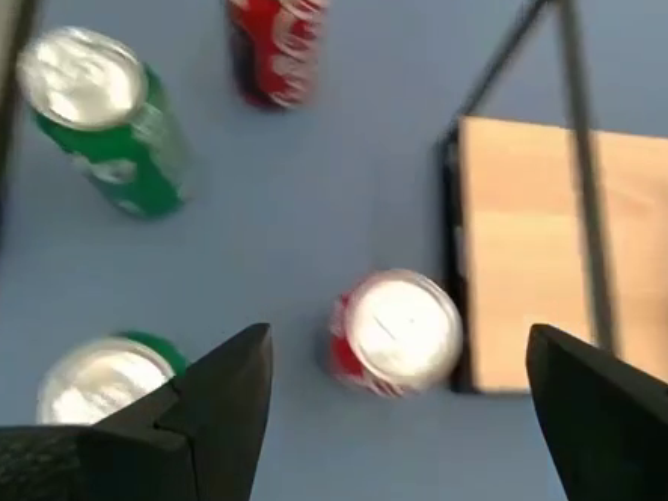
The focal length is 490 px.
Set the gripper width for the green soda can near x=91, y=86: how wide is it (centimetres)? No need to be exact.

6 centimeters

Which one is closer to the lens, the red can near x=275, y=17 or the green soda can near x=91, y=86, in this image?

The green soda can.

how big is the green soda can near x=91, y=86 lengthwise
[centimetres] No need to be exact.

My estimate is 12 centimeters.

